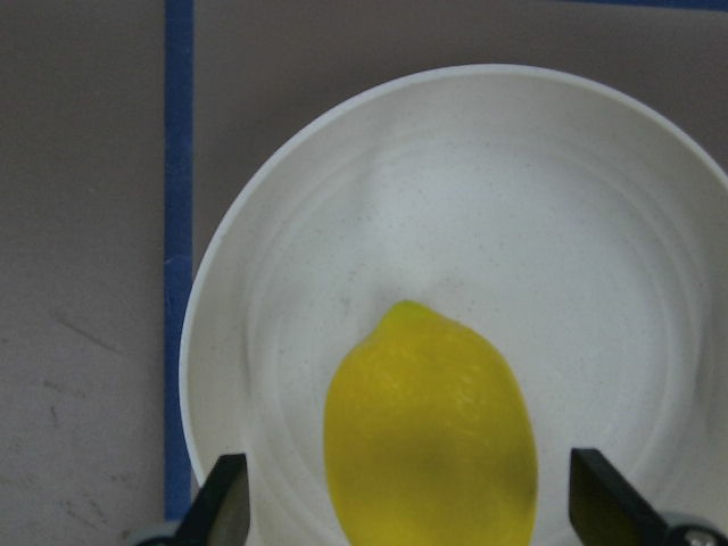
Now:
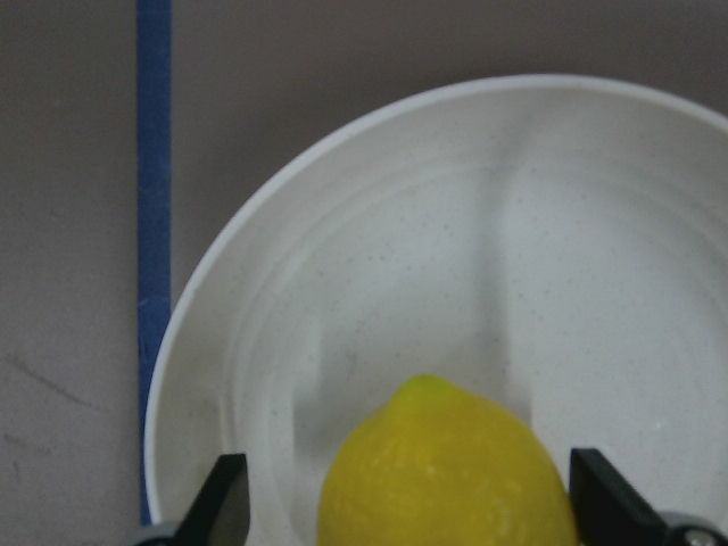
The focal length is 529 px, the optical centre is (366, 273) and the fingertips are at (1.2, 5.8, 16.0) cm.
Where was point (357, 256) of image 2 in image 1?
[348, 217]
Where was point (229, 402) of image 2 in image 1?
[244, 341]
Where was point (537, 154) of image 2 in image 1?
[489, 130]
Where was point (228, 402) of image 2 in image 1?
[243, 341]
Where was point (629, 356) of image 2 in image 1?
[569, 295]
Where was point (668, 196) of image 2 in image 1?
[592, 163]
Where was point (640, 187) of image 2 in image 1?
[571, 156]
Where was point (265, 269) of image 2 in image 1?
[274, 227]
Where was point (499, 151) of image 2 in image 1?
[460, 128]
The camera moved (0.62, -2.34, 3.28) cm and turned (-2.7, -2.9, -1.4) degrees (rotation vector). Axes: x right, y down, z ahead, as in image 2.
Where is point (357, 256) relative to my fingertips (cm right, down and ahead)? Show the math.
Match in image 1: (348, 217)
Lens distortion: small
Without the rotation = (348, 217) rotated by (2.7, 2.9, 1.4) degrees = (376, 192)
Disparity in y = 192 - 256 = -64 px
Pixels from centre = 192 - 273 = -81 px
Depth = (focal length * move down - pixels from centre * move ahead) / disparity = (529 * (-2.34) - (-81) * 3.28) / (-64) = (-1237.86 - (-265.68)) / (-64) = -972.18 / (-64) = 15.2 cm
Right of the camera = (x - centre x) * depth / focal length = (357 - 366) * 15.2 / 529 = -0.3 cm
Down from the camera = (y - centre y) * depth / focal length = (256 - 273) * 15.2 / 529 = -0.5 cm
Offset = (right, down, depth) - fingertips = (-0.3, -0.5, 15.2) - (1.2, 5.8, 16.0) = (-1.5, -6.3, -0.8) cm
Would closing now pinch that exact spot? no
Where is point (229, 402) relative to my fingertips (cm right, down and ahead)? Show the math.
Match in image 1: (244, 341)
Lens distortion: small
Without the rotation = (244, 341) rotated by (2.7, 2.9, 1.4) degrees = (271, 313)
Disparity in y = 313 - 402 = -89 px
Pixels from centre = 313 - 273 = 40 px
Depth = (focal length * move down - pixels from centre * move ahead) / disparity = (529 * (-2.34) - 40 * 3.28) / (-89) = (-1237.86 - 131.2) / (-89) = -1369.06 / (-89) = 15.4 cm
Right of the camera = (x - centre x) * depth / focal length = (229 - 366) * 15.4 / 529 = -4.0 cm
Down from the camera = (y - centre y) * depth / focal length = (402 - 273) * 15.4 / 529 = 3.8 cm
Offset = (right, down, depth) - fingertips = (-4.0, 3.8, 15.4) - (1.2, 5.8, 16.0) = (-5.2, -2.0, -0.6) cm
Would closing now pinch that exact spot? no
